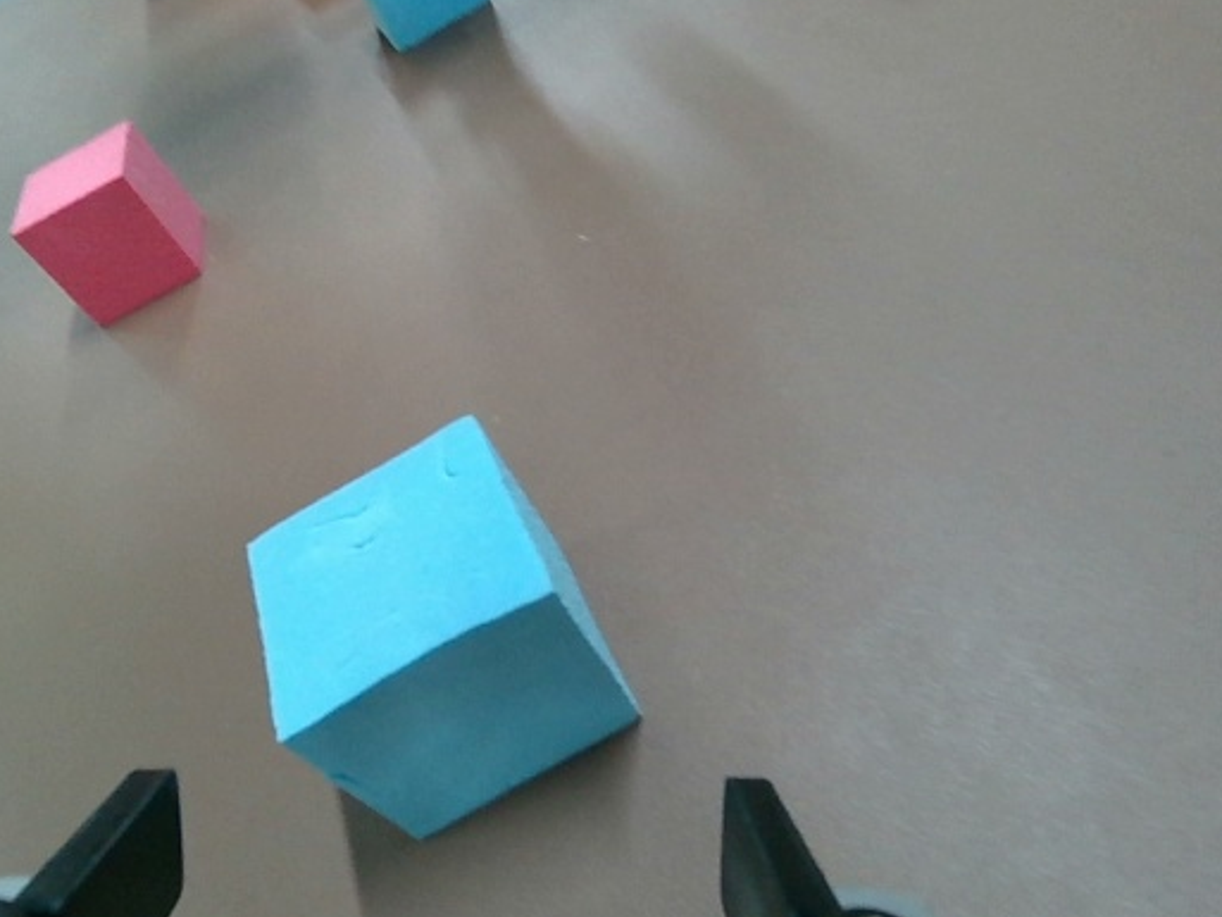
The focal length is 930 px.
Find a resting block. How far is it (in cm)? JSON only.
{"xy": [437, 658], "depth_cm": 18.2}
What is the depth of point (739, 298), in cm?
29.4
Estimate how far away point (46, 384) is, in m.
0.441
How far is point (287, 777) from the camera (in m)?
0.249
